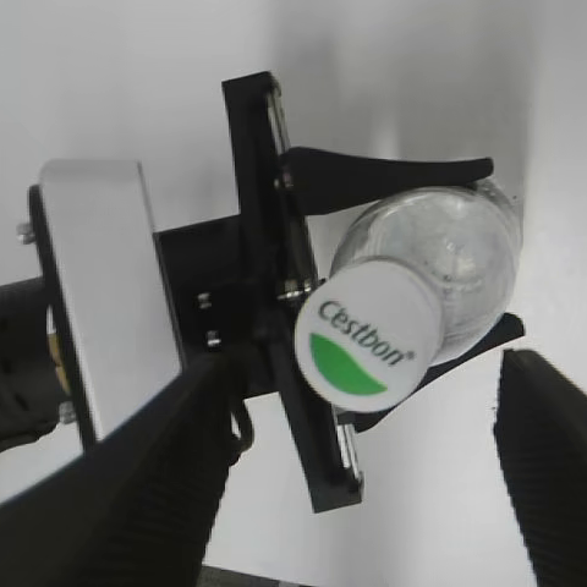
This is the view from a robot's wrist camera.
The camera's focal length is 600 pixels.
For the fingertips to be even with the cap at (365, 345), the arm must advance 0.015 m.
